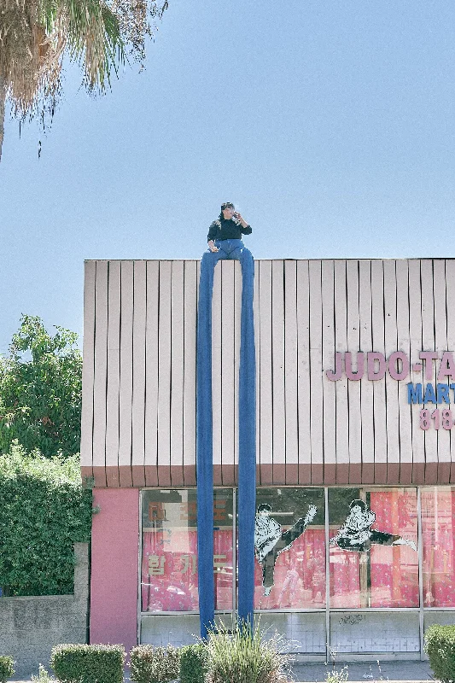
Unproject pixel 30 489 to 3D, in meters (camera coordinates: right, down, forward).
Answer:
(-3.25, 2.44, 14.99)

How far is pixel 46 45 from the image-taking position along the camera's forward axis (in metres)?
13.6

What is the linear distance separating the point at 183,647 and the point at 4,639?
3969 mm

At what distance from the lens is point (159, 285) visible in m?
15.5

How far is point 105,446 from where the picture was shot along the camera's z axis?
15.0m

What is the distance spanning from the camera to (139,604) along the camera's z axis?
1494 centimetres

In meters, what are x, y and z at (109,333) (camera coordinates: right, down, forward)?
(-1.98, -0.14, 15.32)

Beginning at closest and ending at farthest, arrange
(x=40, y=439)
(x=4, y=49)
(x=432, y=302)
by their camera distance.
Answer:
(x=4, y=49) < (x=432, y=302) < (x=40, y=439)

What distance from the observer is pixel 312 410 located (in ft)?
49.5

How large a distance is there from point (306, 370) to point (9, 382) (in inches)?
561

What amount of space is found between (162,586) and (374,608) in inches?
140

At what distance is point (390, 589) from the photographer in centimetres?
1529

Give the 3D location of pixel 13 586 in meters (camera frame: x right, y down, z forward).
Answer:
(-3.56, 4.08, 15.13)

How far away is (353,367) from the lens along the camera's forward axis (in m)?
15.2

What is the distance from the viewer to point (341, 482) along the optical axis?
15.2m

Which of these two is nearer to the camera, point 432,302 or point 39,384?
point 432,302

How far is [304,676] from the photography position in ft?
46.1

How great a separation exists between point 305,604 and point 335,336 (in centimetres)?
451

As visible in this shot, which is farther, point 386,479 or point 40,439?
point 40,439

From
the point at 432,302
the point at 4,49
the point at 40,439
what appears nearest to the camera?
the point at 4,49

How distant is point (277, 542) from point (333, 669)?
2.19 m

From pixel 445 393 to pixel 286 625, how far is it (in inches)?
184
